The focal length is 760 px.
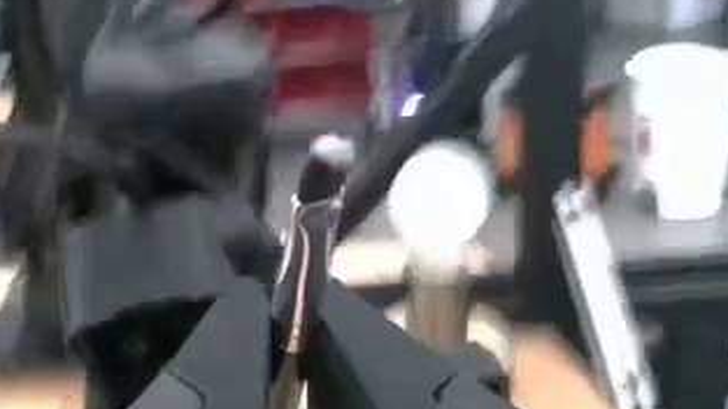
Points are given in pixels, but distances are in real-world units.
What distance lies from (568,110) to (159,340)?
1.286 ft

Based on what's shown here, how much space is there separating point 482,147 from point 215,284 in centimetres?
35.6

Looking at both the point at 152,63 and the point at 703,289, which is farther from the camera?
the point at 703,289

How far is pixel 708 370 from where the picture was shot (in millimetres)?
601

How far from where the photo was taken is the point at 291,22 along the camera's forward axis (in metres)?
3.790

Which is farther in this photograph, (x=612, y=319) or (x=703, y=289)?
(x=703, y=289)

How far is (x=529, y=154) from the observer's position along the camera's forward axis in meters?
0.546

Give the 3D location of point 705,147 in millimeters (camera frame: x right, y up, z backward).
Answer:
(1245, 215, -3076)

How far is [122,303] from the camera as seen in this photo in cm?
19.9

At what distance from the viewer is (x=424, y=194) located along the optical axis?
453 millimetres

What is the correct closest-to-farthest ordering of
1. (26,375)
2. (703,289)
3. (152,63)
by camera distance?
(152,63) < (26,375) < (703,289)

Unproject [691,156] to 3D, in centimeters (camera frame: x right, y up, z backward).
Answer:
(119.9, 18.1, -308.4)

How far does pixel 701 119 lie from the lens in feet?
9.982

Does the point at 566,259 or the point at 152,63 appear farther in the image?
the point at 566,259

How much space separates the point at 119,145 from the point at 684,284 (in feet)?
1.606

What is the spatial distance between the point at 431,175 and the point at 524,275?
0.160 m

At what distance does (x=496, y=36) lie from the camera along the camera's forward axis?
521mm

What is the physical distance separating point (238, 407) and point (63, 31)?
288mm

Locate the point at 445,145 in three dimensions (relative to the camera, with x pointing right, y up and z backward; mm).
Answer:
(49, 38, -495)

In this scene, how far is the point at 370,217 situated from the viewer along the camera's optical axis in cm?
53.7

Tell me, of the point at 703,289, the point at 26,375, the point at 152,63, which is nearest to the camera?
the point at 152,63

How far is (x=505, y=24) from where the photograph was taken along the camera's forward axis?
0.518 metres
